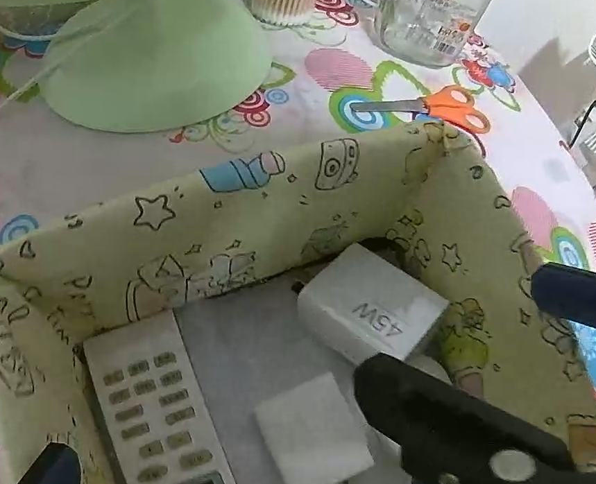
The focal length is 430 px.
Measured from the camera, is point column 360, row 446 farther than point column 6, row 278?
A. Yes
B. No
A.
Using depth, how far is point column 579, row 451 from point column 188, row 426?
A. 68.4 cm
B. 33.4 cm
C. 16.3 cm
C.
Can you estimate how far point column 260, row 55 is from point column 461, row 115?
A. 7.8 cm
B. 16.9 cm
B.
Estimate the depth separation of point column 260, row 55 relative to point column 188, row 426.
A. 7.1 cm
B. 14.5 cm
B.
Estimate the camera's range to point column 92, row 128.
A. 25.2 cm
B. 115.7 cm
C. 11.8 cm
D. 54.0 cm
A.
